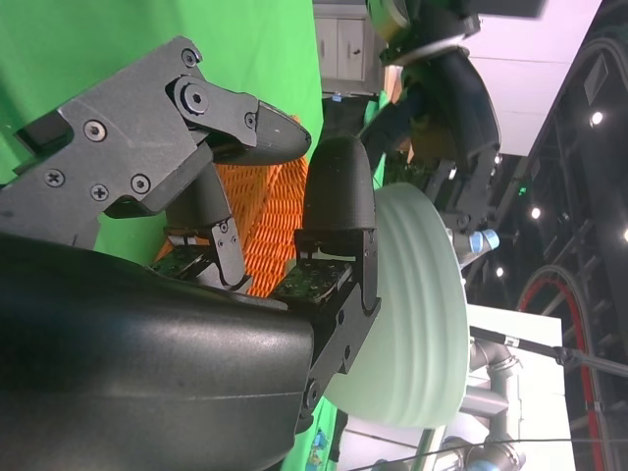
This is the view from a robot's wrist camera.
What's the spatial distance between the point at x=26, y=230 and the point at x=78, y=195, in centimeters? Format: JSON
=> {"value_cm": 1.2}
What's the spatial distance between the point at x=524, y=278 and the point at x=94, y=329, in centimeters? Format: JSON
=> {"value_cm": 590.8}
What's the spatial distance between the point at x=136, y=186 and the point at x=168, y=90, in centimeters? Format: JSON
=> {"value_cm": 2.9}
